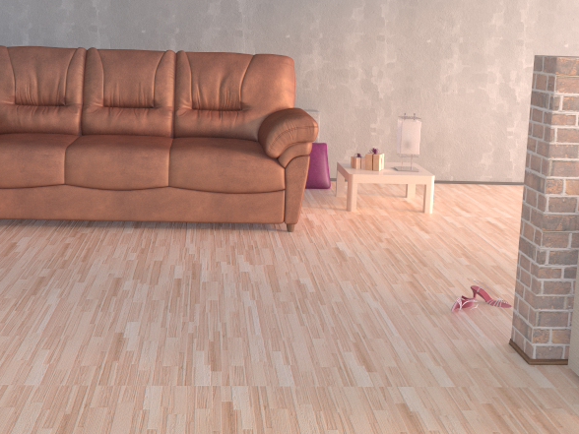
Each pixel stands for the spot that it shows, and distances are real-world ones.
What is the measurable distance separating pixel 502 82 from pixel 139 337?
4277 mm

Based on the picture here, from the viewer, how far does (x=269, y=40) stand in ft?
20.8

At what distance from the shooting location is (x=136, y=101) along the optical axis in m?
5.33

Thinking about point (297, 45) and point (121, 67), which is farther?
point (297, 45)

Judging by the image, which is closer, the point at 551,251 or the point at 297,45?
the point at 551,251

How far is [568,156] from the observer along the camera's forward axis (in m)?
2.93

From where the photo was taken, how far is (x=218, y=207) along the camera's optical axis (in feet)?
15.7

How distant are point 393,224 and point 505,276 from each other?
1108mm

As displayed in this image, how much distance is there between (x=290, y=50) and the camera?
6.38 m

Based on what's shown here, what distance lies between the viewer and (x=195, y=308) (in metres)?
3.52

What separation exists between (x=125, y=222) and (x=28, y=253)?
2.68 feet

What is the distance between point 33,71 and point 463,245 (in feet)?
9.04

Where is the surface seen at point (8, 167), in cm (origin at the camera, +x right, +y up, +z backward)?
(-150, 26, -462)

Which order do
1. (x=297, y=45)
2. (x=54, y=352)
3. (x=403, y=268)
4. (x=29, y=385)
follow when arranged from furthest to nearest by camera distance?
(x=297, y=45) → (x=403, y=268) → (x=54, y=352) → (x=29, y=385)

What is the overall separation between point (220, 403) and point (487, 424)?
0.79 meters

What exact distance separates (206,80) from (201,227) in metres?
1.01

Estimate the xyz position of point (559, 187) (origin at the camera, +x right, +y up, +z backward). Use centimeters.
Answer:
(91, 10, -295)

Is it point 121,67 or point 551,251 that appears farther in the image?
point 121,67

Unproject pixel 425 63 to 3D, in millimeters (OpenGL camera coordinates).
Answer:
(1016, 1146, -6490)

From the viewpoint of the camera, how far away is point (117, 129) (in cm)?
522

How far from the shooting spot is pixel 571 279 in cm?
302

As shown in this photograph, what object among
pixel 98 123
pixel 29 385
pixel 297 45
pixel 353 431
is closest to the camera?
pixel 353 431

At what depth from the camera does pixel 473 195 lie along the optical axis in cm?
624
